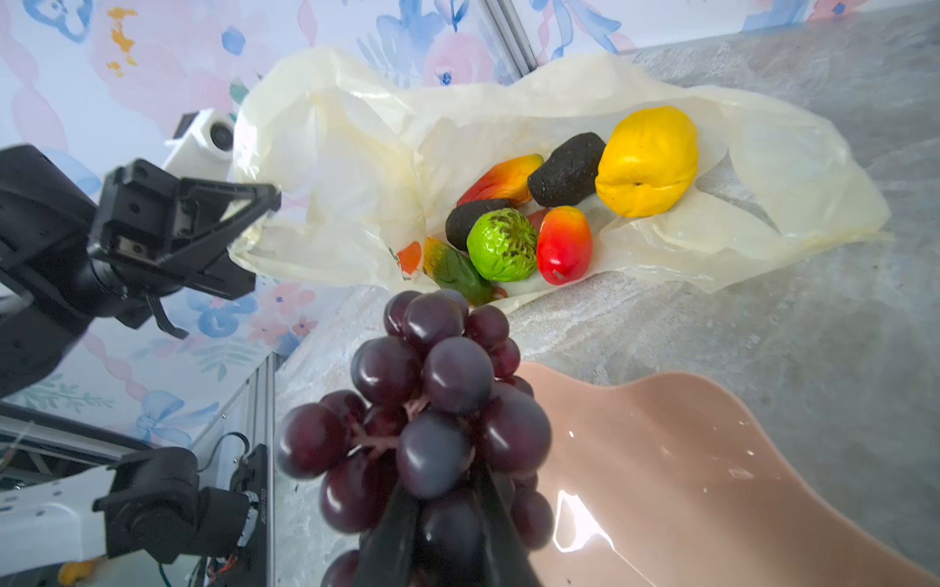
Operator: Compute the depth of the red fruit at column 566, row 241 in camera coordinates. Use meters. Reply in plain English.
Robot: 0.275 m or so.
Operator: Is the red fruit at column 566, row 241's width under 0.02 m? Reply YES or NO.
Robot: NO
Operator: how long is the red fruit at column 566, row 241 actually, not in the image
Use meters. Reply in plain English.
Robot: I'd put the red fruit at column 566, row 241 at 0.065 m.
Operator: Could you tell me how far apart the pink bowl at column 683, row 504 and the red fruit at column 566, row 241 really are, in meters? Reply in plain English.
Robot: roughly 0.179 m
